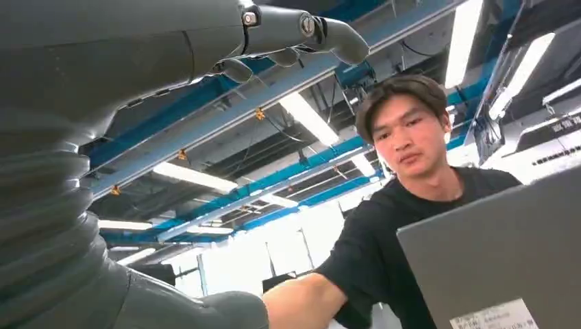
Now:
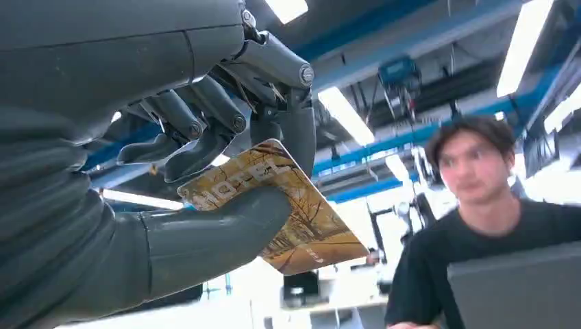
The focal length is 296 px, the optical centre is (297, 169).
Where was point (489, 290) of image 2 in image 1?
[433, 243]
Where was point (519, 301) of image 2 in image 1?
[458, 248]
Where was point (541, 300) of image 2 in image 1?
[475, 244]
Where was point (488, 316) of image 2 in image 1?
[435, 266]
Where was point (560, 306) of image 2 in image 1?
[489, 247]
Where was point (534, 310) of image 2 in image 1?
[470, 254]
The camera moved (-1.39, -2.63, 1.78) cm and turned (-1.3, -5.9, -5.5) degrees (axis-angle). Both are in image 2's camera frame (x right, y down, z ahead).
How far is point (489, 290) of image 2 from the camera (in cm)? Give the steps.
In image 1: (433, 243)
Lens distortion: small
With the camera's turn undone = (433, 243) rotated by (1.3, 5.9, 5.5) degrees = (463, 254)
Disparity in y = 254 − 290 = -36 px
Pixels from centre = 254 − 169 = 85 px
Depth = (focal length × move down − pixels from centre × move ahead) ÷ disparity = (296 × (-2.63) − 85 × 1.78) ÷ (-36) = (-778.48 − 151.3) ÷ (-36) = -929.78 ÷ (-36) = 25.8 cm
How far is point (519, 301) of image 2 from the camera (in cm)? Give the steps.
In image 1: (458, 248)
Lens distortion: small
With the camera's turn undone = (458, 248) rotated by (1.3, 5.9, 5.5) degrees = (490, 263)
Disparity in y = 263 − 301 = -38 px
Pixels from centre = 263 − 169 = 94 px
Depth = (focal length × move down − pixels from centre × move ahead) ÷ disparity = (296 × (-2.63) − 94 × 1.78) ÷ (-38) = (-778.48 − 167.32) ÷ (-38) = -945.8 ÷ (-38) = 24.9 cm
